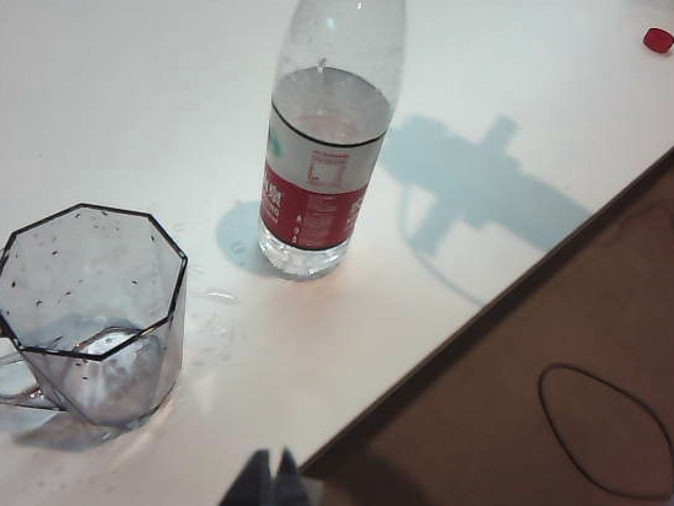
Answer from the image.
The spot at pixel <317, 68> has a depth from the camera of 10.3 inches.
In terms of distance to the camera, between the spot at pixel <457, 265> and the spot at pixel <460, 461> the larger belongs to the spot at pixel <460, 461>.
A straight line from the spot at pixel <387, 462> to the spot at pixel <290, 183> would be 32.7 inches long.
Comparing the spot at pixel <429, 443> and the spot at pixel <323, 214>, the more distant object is the spot at pixel <429, 443>.
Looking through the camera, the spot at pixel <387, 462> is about 40.1 inches away.
